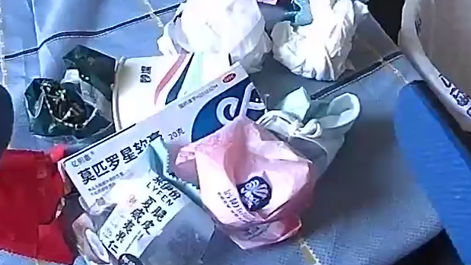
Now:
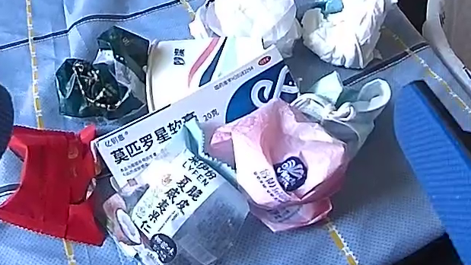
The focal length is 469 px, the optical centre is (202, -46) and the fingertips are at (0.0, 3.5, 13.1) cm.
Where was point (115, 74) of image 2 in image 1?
[81, 93]
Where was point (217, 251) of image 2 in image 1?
out of view
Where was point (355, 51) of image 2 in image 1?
[326, 63]
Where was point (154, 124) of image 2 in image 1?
[120, 143]
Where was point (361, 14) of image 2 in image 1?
[330, 26]
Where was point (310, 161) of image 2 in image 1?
[274, 180]
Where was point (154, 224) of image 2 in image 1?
[121, 244]
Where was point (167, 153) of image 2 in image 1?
[133, 173]
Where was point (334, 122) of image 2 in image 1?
[301, 139]
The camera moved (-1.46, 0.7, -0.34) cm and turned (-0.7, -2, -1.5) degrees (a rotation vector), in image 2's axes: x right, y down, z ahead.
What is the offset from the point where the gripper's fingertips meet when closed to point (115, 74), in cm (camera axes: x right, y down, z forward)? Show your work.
Match in image 1: (81, 93)
Lens distortion: too large to triangulate
Depth by eye ≈ 30.7 cm
Right of the camera ≈ -5.9 cm
Down from the camera ≈ 8.1 cm
Offset = (right, down, depth) - fingertips = (-5.9, 8.1, 30.7) - (0.0, 3.5, 13.1) = (-5.9, 4.6, 17.6) cm
Would closing now pinch that exact spot? no
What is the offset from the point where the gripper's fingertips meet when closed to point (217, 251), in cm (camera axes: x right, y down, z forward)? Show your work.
Match in image 1: out of view, so can't triangulate
Depth by eye ≈ 23.0 cm
Right of the camera ≈ 0.9 cm
Down from the camera ≈ 17.0 cm
Offset = (right, down, depth) - fingertips = (0.9, 17.0, 23.0) - (0.0, 3.5, 13.1) = (0.9, 13.5, 9.9) cm
Would closing now pinch that exact spot? no
